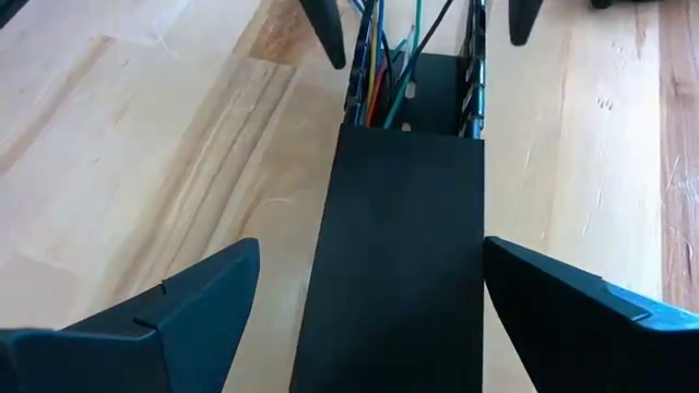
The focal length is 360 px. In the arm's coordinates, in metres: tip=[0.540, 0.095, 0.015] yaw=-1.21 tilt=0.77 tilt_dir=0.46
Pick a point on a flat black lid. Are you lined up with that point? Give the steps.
Flat black lid: at (399, 251)
Going straight down, the gripper lands at: (384, 258)
Gap right in the picture ≈ 0.004 m
Gap up in the picture ≈ 0.000 m
Picture right, in the arm's axes = (cos(yaw), sin(yaw)) = (cos(-1.21), sin(-1.21)) = (0.353, -0.936)
Picture up, in the arm's axes = (-sin(yaw), cos(yaw)) = (0.936, 0.353)
Move = gap right × picture right + gap up × picture up = 0.004 × (0.353, -0.936) + 0.000 × (0.936, 0.353) = (0.001, -0.004) m
New position = tip + move = (0.540, 0.095) + (0.001, -0.004) = (0.541, 0.091) m
Distance to move = √(0.001² + (-0.004)²) = 0.004 m
Lined up (within 0.02 m)? 0.004 < 0.02, so yes
